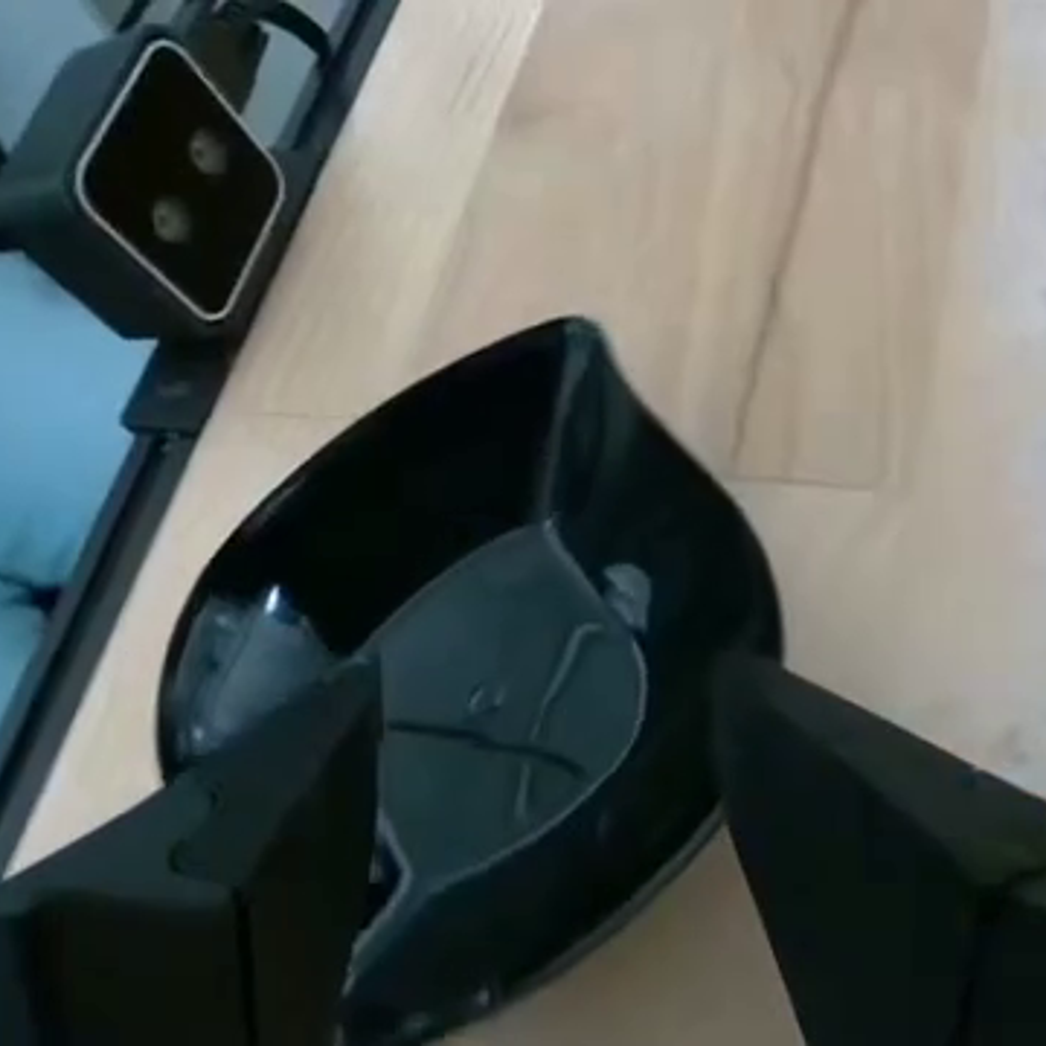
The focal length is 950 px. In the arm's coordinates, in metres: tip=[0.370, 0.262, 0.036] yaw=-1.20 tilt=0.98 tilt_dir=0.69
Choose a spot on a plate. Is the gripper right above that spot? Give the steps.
Plate: pixel (475, 655)
Going straight down, the gripper lands at: (603, 747)
Error right in the picture ~ -0.019 m
Error up in the picture ~ 0.017 m
Picture right, in the arm's axes = (cos(yaw), sin(yaw)) = (cos(-1.20), sin(-1.20)) = (0.362, -0.932)
Picture up, in the arm's axes = (-sin(yaw), cos(yaw)) = (0.932, 0.362)
Move = error right * picture right + error up * picture up = -0.019 * (0.362, -0.932) + 0.017 * (0.932, 0.362) = (0.009, 0.024) m
Goal = tip + move = (0.370, 0.262) + (0.009, 0.024) = (0.379, 0.286) m
Distance to move = sqrt(0.009**2 + 0.024**2) = 0.026 m
Lined up (within 0.02 m)? 0.026 >= 0.02, so no
